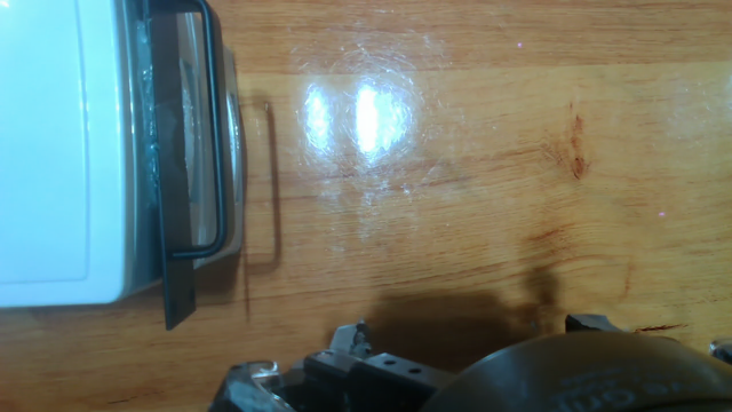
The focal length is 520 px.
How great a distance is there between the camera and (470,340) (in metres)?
0.428

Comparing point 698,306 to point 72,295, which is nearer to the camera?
point 72,295

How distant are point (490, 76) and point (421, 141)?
0.076 metres

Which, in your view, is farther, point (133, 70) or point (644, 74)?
point (644, 74)

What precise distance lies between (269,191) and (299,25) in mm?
137

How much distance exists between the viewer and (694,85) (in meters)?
0.423

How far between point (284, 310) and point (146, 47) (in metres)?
0.243

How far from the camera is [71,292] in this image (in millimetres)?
226

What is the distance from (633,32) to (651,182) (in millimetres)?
122

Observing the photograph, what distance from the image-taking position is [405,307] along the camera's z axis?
1.403 feet

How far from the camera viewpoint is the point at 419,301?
428mm

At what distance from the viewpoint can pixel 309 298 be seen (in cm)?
42.8

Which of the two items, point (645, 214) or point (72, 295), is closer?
point (72, 295)

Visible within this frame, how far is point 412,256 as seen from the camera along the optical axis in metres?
0.427

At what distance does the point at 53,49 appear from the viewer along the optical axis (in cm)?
22.5

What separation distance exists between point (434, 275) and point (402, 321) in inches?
1.82

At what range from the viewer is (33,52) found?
224mm

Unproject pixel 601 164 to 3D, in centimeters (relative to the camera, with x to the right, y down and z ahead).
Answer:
(18.6, -3.7, 42.5)

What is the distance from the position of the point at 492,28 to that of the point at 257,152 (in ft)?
0.709

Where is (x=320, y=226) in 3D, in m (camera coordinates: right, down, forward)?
(-0.044, 0.014, 0.427)

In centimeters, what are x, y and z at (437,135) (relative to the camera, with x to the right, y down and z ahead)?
(5.2, -6.0, 42.4)
